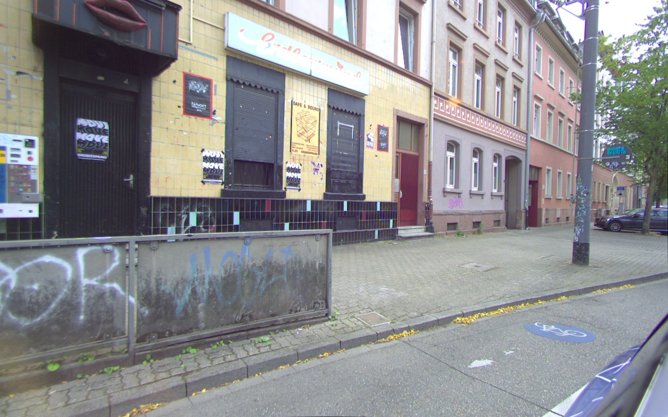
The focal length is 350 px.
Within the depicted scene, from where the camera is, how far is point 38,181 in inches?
177

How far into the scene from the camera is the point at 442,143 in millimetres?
12468

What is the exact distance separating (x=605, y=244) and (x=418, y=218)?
7025mm

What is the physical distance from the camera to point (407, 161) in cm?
1135

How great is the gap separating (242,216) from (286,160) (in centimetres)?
165

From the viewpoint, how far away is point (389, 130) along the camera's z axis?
1023 centimetres

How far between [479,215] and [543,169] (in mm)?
9317

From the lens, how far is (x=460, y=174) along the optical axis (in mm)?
13552

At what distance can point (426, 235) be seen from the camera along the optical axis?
1108 cm

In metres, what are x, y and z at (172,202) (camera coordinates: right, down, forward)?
(-2.74, -0.03, 6.03)

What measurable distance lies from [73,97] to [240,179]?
3049 millimetres

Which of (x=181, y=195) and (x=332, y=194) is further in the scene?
(x=332, y=194)

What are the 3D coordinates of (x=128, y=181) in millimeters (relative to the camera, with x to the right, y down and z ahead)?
(-3392, -378, 5823)

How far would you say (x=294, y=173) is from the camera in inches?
314

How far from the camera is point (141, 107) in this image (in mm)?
5799

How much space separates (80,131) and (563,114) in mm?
26910

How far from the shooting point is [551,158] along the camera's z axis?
70.8 feet

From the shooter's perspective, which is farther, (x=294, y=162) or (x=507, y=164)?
(x=507, y=164)

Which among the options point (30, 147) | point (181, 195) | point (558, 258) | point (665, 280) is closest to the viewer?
point (30, 147)

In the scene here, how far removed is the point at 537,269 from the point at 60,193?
29.0 ft

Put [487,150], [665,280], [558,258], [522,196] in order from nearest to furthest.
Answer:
[665,280]
[558,258]
[487,150]
[522,196]

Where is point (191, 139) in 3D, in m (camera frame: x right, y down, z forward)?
(-2.53, -1.15, 6.35)

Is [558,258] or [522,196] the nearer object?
[558,258]
